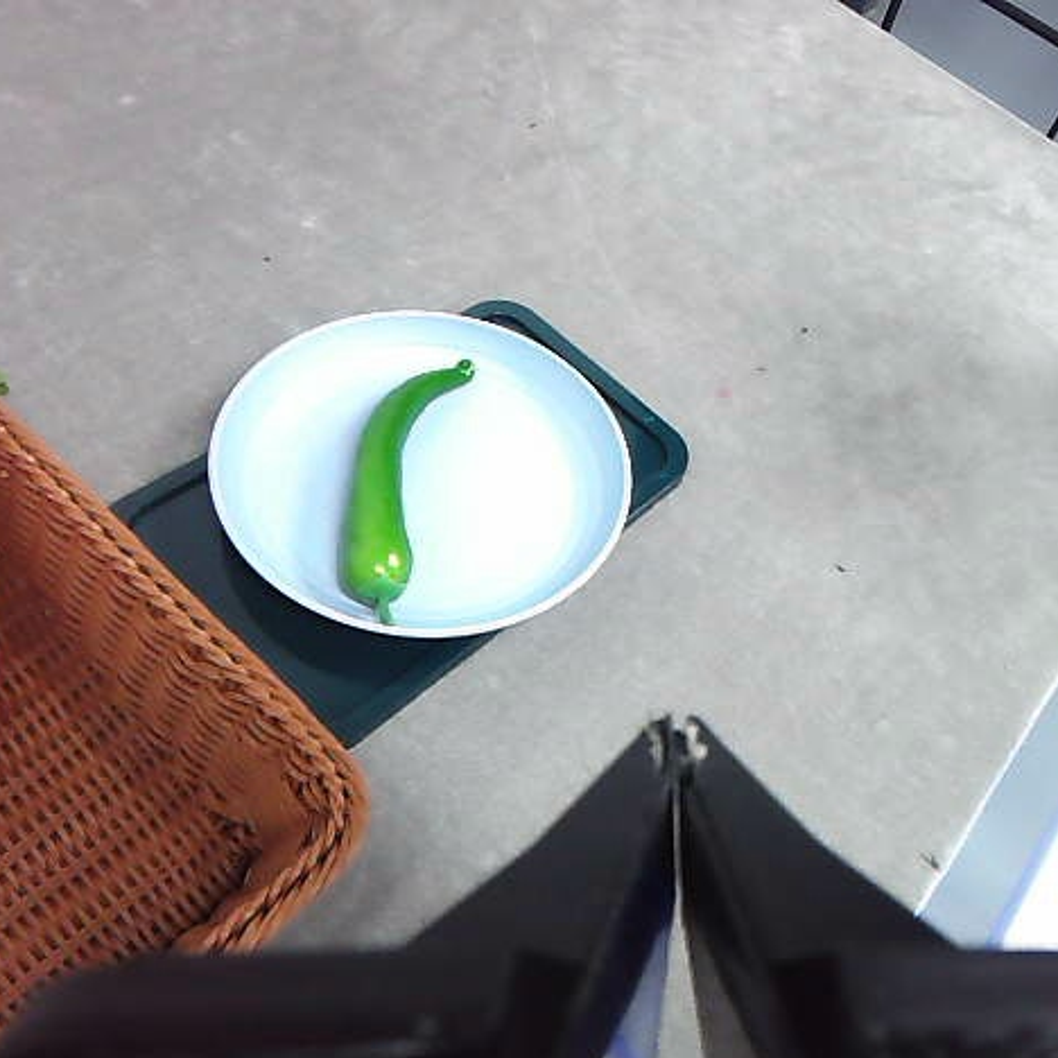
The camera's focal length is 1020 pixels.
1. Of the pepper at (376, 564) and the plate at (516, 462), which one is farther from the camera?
plate
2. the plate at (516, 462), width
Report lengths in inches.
8.1
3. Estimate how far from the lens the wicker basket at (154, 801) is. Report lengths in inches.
16.1
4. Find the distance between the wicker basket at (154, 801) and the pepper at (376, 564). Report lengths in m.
0.133
